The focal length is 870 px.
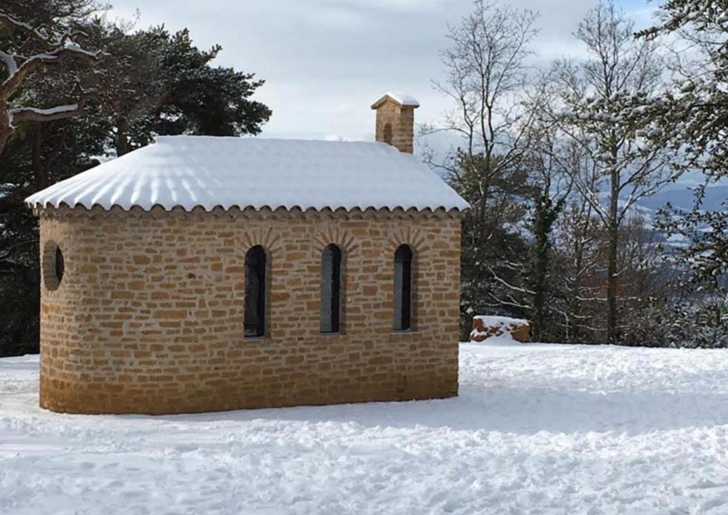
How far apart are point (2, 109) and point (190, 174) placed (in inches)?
311

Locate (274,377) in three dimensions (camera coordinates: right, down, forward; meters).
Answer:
(-1.22, 1.63, 11.83)

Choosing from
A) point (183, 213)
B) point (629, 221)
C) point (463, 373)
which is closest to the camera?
point (183, 213)

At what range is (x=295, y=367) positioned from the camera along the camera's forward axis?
39.2 feet

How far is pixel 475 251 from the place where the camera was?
25567 mm

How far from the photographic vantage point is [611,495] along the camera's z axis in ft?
26.2

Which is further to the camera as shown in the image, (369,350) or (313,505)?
(369,350)

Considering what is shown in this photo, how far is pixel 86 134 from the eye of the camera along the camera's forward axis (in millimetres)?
24066

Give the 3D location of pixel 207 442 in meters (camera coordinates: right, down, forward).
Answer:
(-1.77, 2.08, 9.76)

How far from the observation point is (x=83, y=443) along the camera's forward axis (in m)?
9.59

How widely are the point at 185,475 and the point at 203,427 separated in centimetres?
214

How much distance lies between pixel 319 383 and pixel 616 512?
17.4 feet

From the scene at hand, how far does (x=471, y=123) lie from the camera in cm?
2609

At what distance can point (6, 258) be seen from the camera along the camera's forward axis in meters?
23.2

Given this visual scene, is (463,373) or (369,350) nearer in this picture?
(369,350)

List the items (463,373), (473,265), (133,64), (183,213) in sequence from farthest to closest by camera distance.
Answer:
(473,265) > (133,64) > (463,373) > (183,213)

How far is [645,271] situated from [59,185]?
1948 cm

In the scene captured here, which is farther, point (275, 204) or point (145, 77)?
point (145, 77)

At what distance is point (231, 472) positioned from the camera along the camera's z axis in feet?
28.0

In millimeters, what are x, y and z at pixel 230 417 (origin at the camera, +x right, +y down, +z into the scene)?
(-1722, 2064, 11173)

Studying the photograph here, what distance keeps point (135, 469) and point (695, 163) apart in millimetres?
6165

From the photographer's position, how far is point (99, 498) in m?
7.73

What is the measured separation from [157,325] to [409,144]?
512 cm
